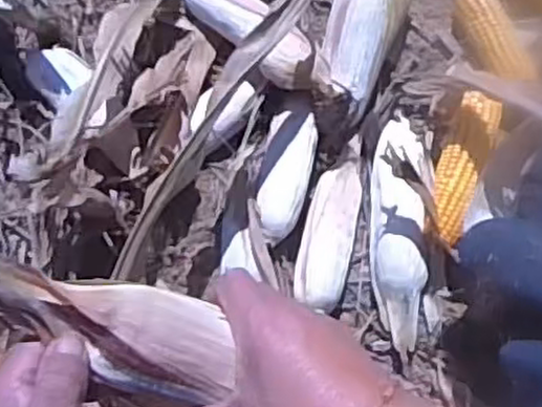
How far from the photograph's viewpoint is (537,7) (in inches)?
31.94

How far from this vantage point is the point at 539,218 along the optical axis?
0.76m

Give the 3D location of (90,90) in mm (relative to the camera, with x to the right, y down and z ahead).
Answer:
(-178, -112, 776)

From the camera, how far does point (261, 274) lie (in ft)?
2.71

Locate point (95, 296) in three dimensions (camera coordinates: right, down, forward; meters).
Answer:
(-0.089, 0.047, 0.393)

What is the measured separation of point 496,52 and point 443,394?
377 mm

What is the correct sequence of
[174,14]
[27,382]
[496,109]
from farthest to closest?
[174,14] > [496,109] > [27,382]

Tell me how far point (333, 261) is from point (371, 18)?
0.27m

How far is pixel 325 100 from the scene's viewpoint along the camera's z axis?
2.684 feet

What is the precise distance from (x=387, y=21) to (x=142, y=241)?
1.165 ft

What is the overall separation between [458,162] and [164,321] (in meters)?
0.49

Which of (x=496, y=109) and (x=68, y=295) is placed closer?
(x=68, y=295)

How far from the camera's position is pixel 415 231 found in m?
0.81

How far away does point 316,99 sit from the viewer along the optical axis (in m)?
0.83

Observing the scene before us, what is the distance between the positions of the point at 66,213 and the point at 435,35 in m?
0.46

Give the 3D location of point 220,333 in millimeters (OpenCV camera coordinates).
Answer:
(-27, 70, 410)

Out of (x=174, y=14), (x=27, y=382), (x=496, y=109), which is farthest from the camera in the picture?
(x=174, y=14)

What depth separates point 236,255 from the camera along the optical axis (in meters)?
0.83

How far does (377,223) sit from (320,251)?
2.77 inches

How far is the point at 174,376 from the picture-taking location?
40.0cm

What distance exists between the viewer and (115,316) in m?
0.39

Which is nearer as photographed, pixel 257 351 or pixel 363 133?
pixel 257 351

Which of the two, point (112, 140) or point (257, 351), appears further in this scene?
point (112, 140)
